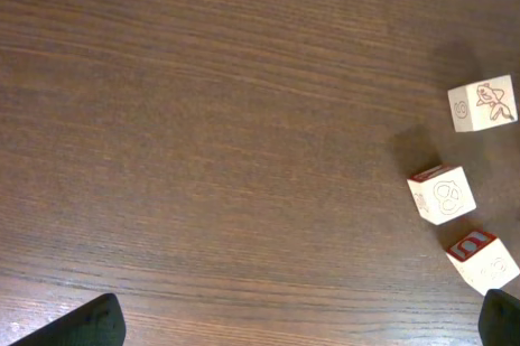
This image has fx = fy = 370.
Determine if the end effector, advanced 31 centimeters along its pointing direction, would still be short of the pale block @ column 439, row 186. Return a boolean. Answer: false
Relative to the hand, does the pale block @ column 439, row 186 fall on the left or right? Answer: right
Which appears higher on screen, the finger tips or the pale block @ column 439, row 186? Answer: the pale block @ column 439, row 186
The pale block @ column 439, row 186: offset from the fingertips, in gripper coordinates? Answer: right 8.8 centimeters, down 3.3 centimeters and forward 14.1 centimeters
